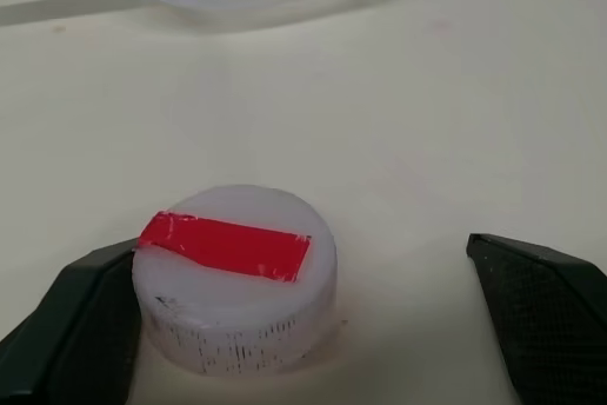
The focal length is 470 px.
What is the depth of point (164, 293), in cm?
7.7
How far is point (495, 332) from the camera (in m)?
0.089
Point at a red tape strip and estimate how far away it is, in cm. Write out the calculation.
Position in the image: (219, 245)
Edge pixels: (143, 232), (303, 260)
Apparent size = √((303 − 143)² + (260 − 232)²) = 162 px
Real size ≈ 2.9 cm
Distance from the camera = focal length × real size ÷ apparent size = 470 × 2.9 ÷ 162 = 8.4 cm
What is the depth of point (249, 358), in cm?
8.1
